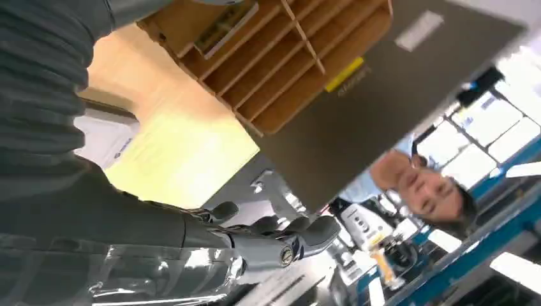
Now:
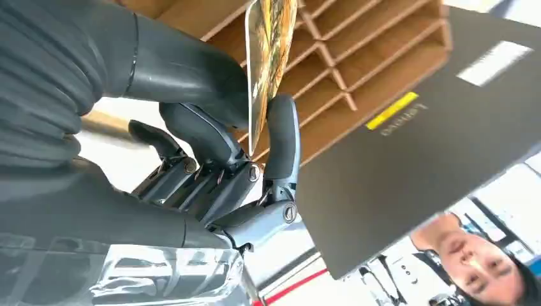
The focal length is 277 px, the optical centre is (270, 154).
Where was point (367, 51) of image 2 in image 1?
[329, 25]
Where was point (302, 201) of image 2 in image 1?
[279, 157]
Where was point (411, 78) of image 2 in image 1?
[363, 46]
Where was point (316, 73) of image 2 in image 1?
[293, 45]
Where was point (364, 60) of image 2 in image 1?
[327, 32]
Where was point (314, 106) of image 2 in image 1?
[291, 72]
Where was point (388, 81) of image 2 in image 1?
[346, 50]
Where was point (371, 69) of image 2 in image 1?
[333, 40]
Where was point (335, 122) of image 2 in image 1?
[307, 85]
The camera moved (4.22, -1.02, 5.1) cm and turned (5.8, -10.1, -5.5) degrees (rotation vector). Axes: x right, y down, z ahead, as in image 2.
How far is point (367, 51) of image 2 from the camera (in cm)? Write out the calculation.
Match in image 1: (329, 25)
Lens distortion: small
Without the rotation = (329, 25) rotated by (-5.8, 10.1, 5.5) degrees = (390, 60)
Parallax in x = 390 - 367 = 23 px
Pixels from centre = 390 - 270 = 120 px
Depth = (focal length · move right - pixels from centre · move ahead) / parallax = (277 · 4.22 - 120 · 5.1) / 23 = (1168.94 - 612) / 23 = 556.94 / 23 = 24.2 cm
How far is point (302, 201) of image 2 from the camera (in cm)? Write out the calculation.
Match in image 1: (279, 157)
Lens distortion: small
Without the rotation = (279, 157) rotated by (-5.8, 10.1, 5.5) degrees = (327, 189)
Parallax in x = 327 - 302 = 25 px
Pixels from centre = 327 - 270 = 57 px
Depth = (focal length · move right - pixels from centre · move ahead) / parallax = (277 · 4.22 - 57 · 5.1) / 25 = (1168.94 - 290.7) / 25 = 878.24 / 25 = 35.1 cm
